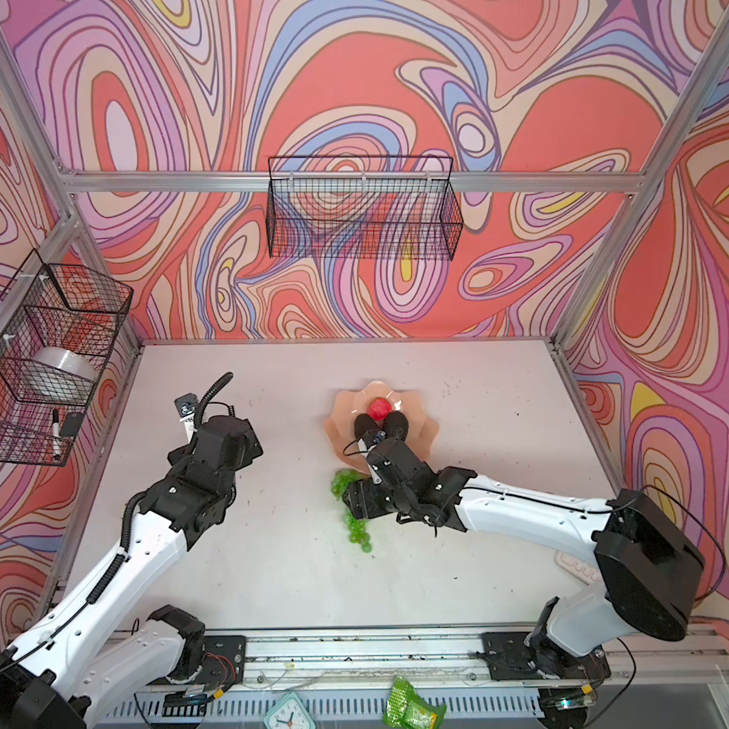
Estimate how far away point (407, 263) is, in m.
1.11
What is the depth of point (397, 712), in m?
0.70
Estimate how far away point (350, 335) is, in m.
1.28
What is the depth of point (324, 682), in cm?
73.6
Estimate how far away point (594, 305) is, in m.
1.14
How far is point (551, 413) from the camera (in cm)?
109.8
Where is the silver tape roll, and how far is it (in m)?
(62, 372), 0.708 m
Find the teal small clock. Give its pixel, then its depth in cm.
(290, 712), 68.4 cm
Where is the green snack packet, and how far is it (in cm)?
(406, 708), 70.1 cm
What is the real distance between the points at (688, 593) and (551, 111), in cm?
81.5
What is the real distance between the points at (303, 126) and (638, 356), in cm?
85.5
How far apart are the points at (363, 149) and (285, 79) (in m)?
0.19
